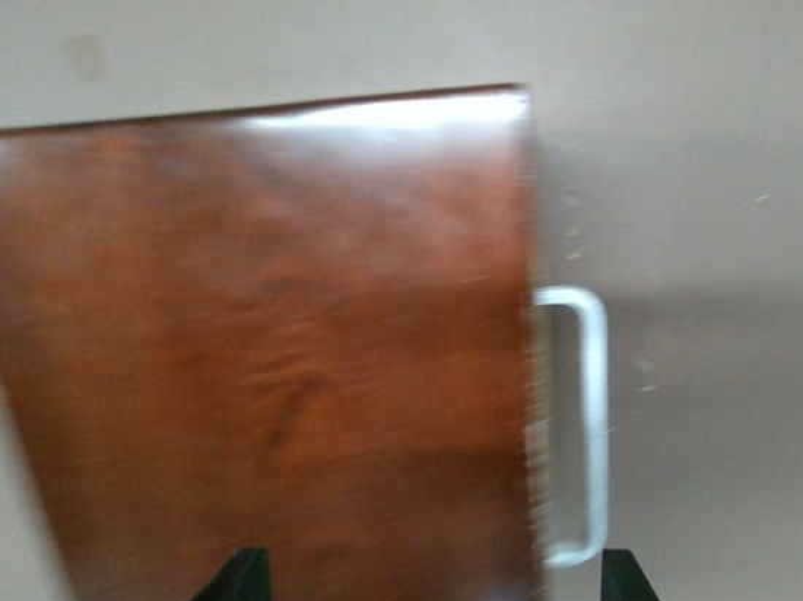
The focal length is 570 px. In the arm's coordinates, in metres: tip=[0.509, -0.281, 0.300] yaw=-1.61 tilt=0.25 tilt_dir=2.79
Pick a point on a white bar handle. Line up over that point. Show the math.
White bar handle: at (581, 299)
Where the gripper would land: (464, 425)
Gap right in the picture: about 0.075 m
Gap up in the picture: about 0.010 m
Picture right, in the arm's axes = (cos(yaw), sin(yaw)) = (cos(-1.61), sin(-1.61)) = (-0.039, -0.999)
Picture up, in the arm's axes = (-sin(yaw), cos(yaw)) = (0.999, -0.039)
Move = gap right * picture right + gap up * picture up = 0.075 * (-0.039, -0.999) + 0.010 * (0.999, -0.039) = (0.007, -0.075) m
New position = tip + move = (0.509, -0.281) + (0.007, -0.075) = (0.516, -0.356) m
Length of the move = sqrt(0.007^2 + (-0.075)^2) = 0.075 m
Lined up to begin with (within 0.02 m)? 0.075 >= 0.02, so no
